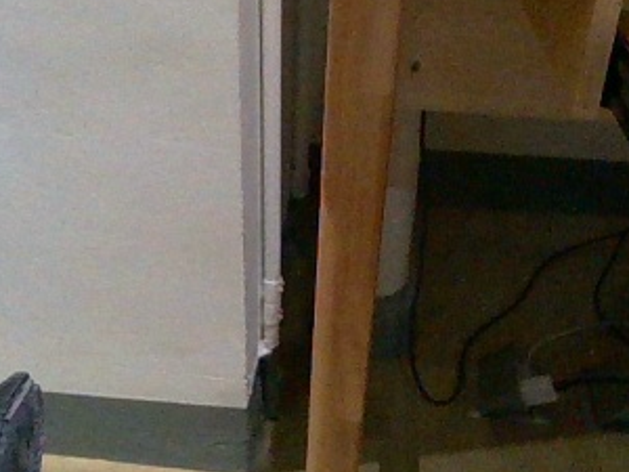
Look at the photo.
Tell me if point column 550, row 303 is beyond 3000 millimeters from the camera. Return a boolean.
false
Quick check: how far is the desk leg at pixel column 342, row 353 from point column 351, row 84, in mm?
192 millimeters
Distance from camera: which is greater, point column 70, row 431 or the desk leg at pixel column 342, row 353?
point column 70, row 431
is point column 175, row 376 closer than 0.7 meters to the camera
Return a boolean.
false
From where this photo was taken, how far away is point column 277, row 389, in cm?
112.0 centimeters
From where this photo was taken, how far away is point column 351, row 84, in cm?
44.8 centimeters
